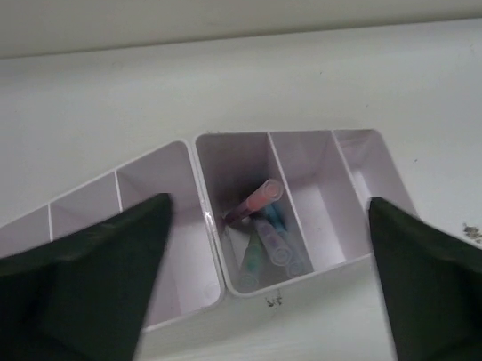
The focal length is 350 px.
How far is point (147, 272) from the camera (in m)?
0.123
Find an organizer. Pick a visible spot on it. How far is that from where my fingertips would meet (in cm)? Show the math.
Where the fingertips would meet: pixel (268, 202), depth ≈ 14.9 cm
Organizer: pixel (329, 171), depth ≈ 28.0 cm
Ahead = object depth - fingertip depth = 28.0 - 14.9 = 13.1 cm
Right of the fingertips ≈ 4.4 cm
Down from the fingertips ≈ -1.0 cm
Total distance = √(ahead² + right² + down²) = √(13.1² + 4.4² + (-1.0)²) = 13.9 cm
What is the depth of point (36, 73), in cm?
35.9
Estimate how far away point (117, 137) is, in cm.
33.8
